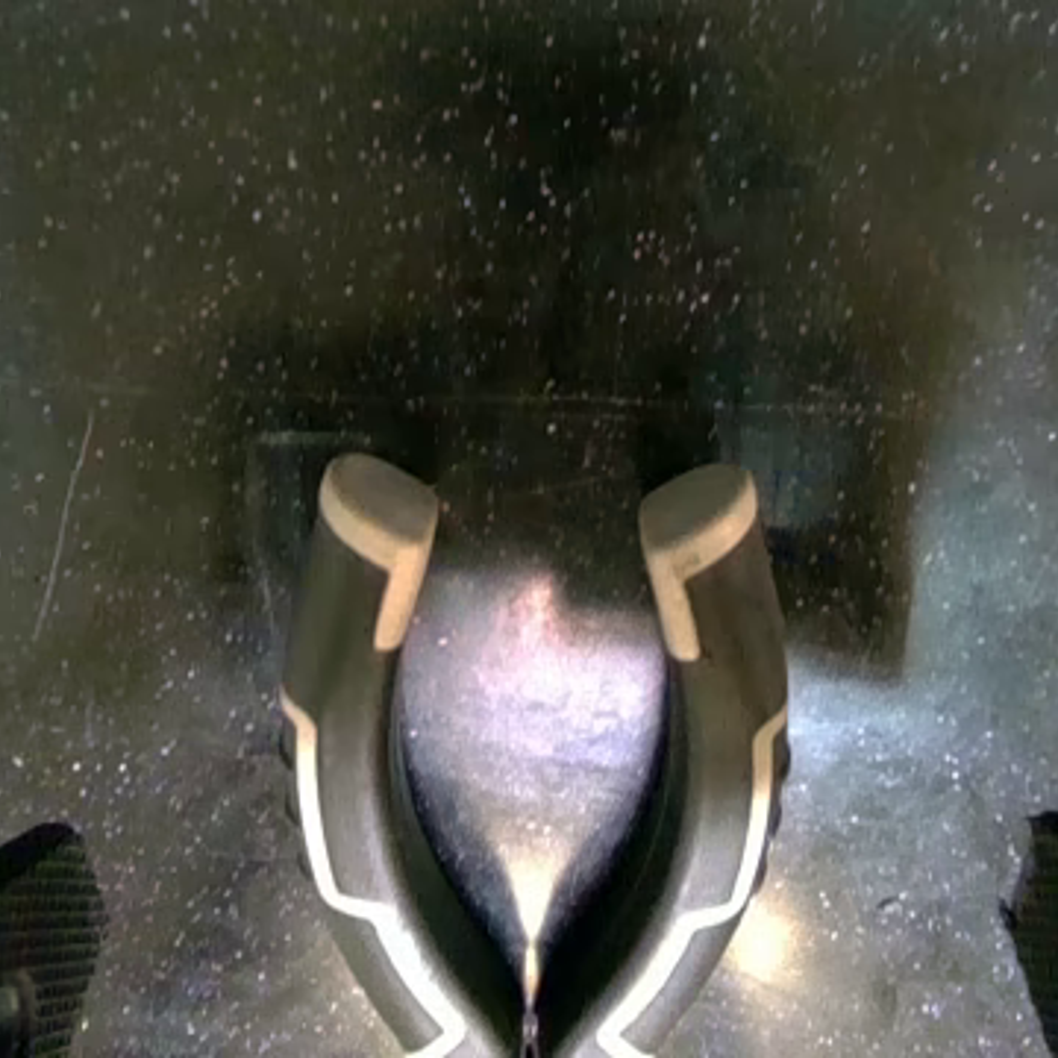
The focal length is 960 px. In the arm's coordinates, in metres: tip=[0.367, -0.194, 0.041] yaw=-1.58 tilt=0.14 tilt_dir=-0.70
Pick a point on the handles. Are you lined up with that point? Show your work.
Handles: at (724, 733)
Spot straight below the gripper: (529, 752)
Error right in the image ≈ 0.021 m
Error up in the image ≈ 0.012 m
Image right, in the arm's axes = (cos(yaw), sin(yaw)) = (cos(-1.58), sin(-1.58)) = (-0.009, -1.000)
Image up, in the arm's axes = (-sin(yaw), cos(yaw)) = (1.000, -0.009)
Move = error right * image right + error up * image up = 0.021 * (-0.009, -1.000) + 0.012 * (1.000, -0.009) = (0.012, -0.021) m
Target = tip + move = (0.367, -0.194) + (0.012, -0.021) = (0.379, -0.215) m
Length of the move = sqrt(0.012^2 + (-0.021)^2) = 0.024 m
Lined up (within 0.02 m)? 0.024 >= 0.02, so no
